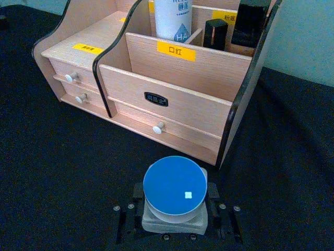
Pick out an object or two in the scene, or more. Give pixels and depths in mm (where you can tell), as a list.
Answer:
- tiered storage box (172, 79): 272 mm
- watermelon frost (175, 186)

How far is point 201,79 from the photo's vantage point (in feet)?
0.815

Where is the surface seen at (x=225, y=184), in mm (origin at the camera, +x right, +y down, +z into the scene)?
(67, 66, 227)

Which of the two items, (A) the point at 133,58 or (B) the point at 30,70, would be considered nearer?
(A) the point at 133,58

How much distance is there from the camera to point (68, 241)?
0.653 feet

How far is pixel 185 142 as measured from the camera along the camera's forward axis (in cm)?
26.0

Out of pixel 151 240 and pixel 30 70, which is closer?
pixel 151 240

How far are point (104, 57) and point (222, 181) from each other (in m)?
0.200

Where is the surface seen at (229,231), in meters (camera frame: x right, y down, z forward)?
(0.037, 0.062, 0.119)

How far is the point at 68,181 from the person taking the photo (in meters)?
0.242

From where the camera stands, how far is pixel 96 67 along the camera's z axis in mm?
239

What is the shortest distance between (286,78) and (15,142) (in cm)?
42.7

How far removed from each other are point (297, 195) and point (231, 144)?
87 mm

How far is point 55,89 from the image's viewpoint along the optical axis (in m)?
0.324

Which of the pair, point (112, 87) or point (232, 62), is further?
point (112, 87)

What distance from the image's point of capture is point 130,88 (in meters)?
0.238

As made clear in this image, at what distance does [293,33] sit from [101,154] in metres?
0.345

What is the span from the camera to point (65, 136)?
0.948 ft
